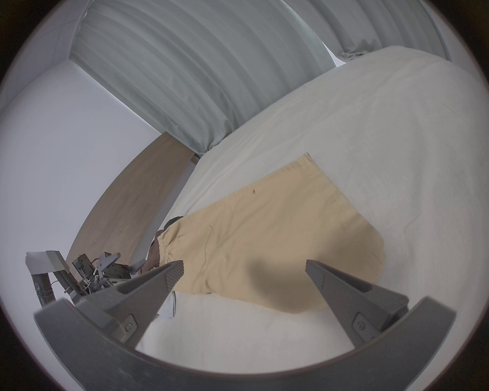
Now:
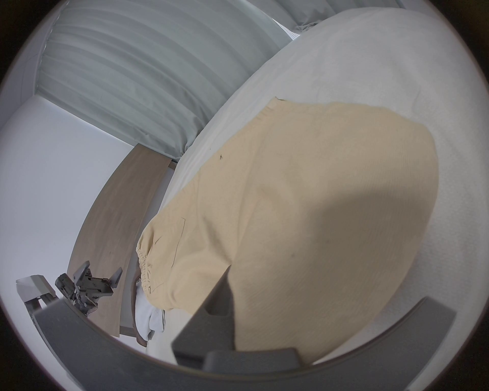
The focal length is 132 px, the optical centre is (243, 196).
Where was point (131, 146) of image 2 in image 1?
[159, 132]
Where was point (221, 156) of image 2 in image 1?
[253, 191]
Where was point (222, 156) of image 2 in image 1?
[254, 191]
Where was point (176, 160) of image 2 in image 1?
[198, 155]
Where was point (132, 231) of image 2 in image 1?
[146, 215]
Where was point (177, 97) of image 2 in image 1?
[212, 97]
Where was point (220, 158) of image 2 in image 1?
[252, 192]
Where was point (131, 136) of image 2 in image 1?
[160, 123]
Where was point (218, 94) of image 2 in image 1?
[253, 103]
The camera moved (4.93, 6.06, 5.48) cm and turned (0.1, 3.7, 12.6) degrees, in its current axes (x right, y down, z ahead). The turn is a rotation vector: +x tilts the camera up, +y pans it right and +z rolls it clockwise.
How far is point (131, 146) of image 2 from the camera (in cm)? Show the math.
In image 1: (159, 132)
Lens distortion: too large to triangulate
Depth by eye: about 101.6 cm
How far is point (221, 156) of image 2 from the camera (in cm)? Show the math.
In image 1: (253, 191)
Lens distortion: small
With the camera's turn undone = (253, 191) rotated by (-0.1, -3.7, -12.6) degrees = (243, 190)
Disparity in y = 190 - 156 = 34 px
Pixels from centre = 190 - 196 = -6 px
Depth = (focal length * move down - pixels from centre * move ahead) / disparity = (132 * 6.06 - (-6) * 5.48) / 34 = (799.92 - (-32.88)) / 34 = 832.8 / 34 = 24.5 cm
